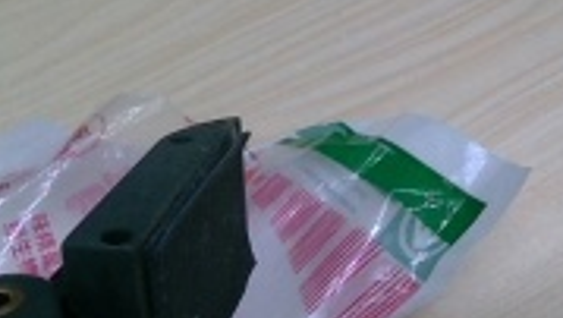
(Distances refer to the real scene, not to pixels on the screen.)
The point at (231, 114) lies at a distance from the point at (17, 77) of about 93 millimetres.
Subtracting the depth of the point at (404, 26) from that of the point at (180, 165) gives -183 millimetres.
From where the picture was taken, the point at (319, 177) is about 161 millimetres away.
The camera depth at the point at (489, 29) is 263 millimetres.
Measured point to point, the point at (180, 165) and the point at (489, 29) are 204 millimetres apart.
